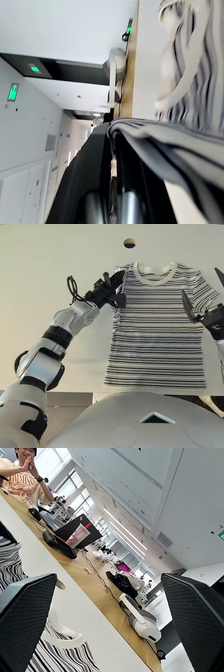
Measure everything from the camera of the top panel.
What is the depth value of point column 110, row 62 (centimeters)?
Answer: 62.0 centimeters.
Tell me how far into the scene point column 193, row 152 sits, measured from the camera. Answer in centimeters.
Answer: 7.2 centimeters.
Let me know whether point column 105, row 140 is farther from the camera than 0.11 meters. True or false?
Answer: False.
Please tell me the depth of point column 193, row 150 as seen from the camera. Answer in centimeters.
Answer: 7.3 centimeters.
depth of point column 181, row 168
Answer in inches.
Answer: 2.6 inches.
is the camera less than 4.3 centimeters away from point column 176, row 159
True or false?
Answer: False.
